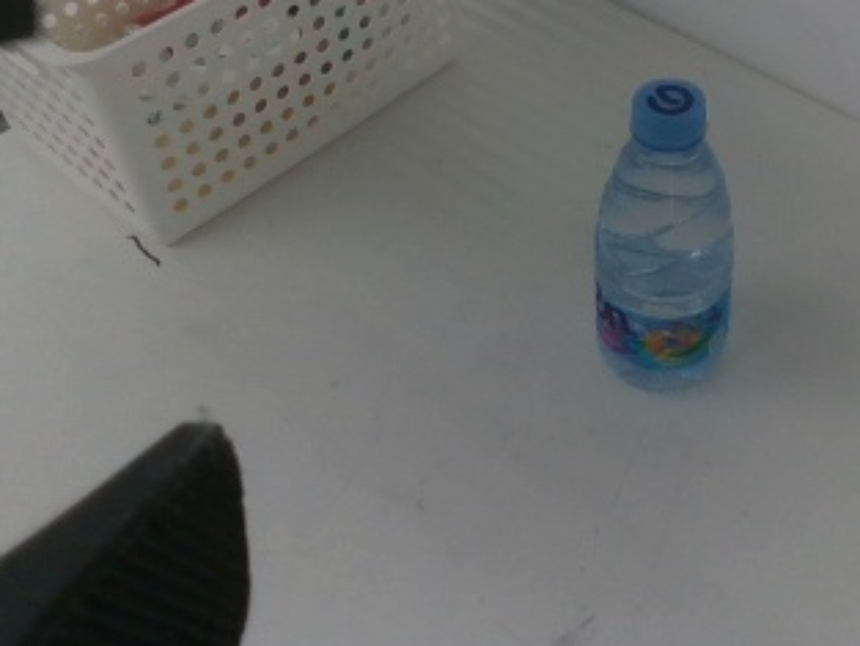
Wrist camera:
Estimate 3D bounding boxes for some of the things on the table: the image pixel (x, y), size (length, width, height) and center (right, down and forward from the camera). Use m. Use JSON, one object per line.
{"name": "blue plastic water bottle", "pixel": [663, 229], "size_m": [0.054, 0.044, 0.186], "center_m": [0.106, -0.017, 0.551]}

